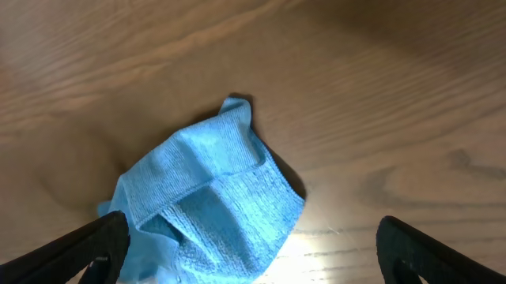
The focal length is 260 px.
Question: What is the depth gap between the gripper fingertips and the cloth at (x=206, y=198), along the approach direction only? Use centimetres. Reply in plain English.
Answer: 15.2 cm from the fingertips.

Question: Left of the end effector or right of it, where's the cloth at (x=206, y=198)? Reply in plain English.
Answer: Easy: left.

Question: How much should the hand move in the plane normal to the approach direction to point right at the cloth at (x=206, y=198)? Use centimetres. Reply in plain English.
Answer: It's 4.8 cm left and 9.9 cm down.

